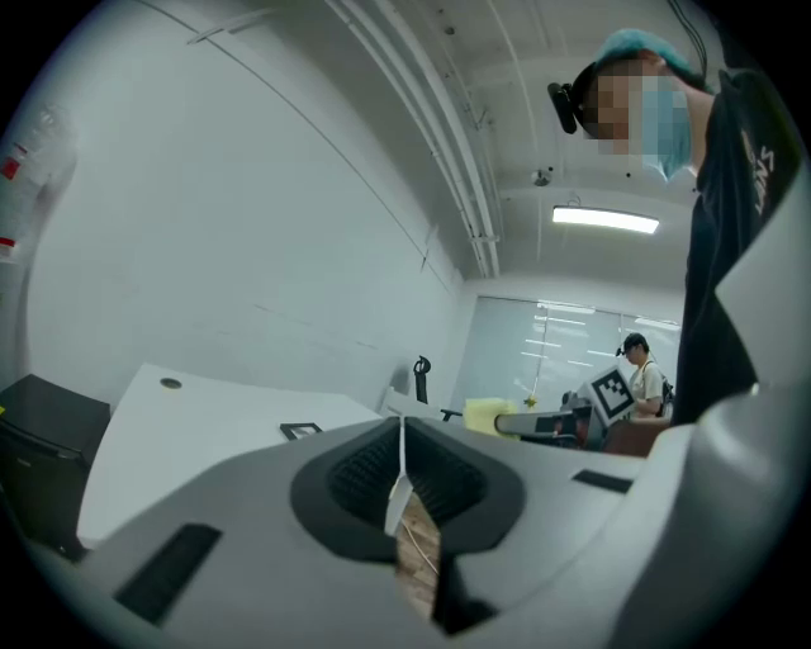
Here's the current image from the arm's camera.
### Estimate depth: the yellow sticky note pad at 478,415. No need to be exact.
Approximately 26 cm.

